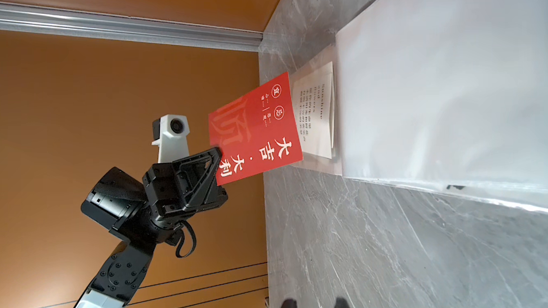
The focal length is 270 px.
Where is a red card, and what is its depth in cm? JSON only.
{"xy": [254, 135], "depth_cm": 33.0}
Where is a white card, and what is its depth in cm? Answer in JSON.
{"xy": [312, 89], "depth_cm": 37.2}
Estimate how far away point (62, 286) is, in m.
0.658
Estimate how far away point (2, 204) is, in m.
0.615
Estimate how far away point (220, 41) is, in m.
0.762
